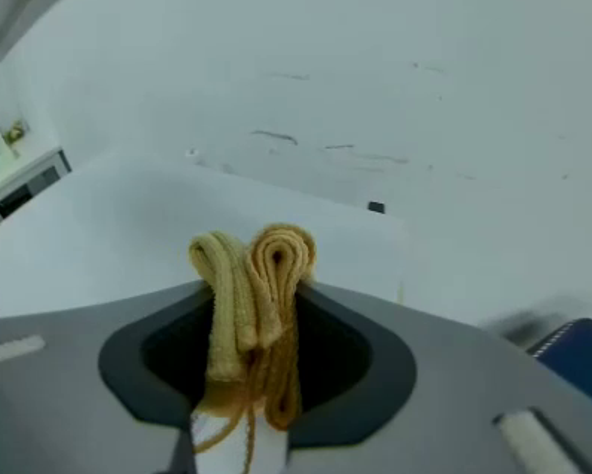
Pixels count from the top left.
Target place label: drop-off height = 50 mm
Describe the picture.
A gripper holds a folded yellow-brown cloth near a white surface and a scuffed white wall.
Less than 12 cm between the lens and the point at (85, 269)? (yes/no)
No.
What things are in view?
Gripper, yellow-brown cloth, white surface, scuffed wall, dark blue object
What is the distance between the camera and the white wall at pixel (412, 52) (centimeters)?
19.0 cm.
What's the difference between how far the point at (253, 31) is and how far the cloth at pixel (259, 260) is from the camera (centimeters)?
11.9 cm.
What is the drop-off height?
The drop-off height is 50 mm.
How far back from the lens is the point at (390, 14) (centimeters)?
16.5 cm.
